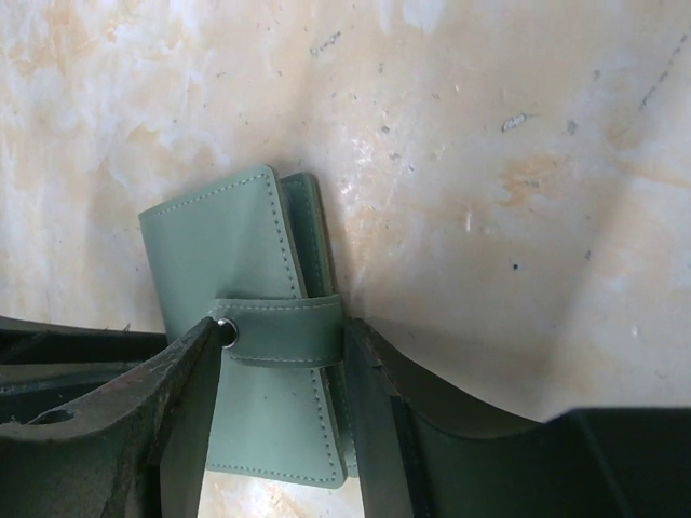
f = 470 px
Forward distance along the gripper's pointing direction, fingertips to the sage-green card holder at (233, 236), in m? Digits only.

0.03

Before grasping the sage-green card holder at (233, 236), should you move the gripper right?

Nope.

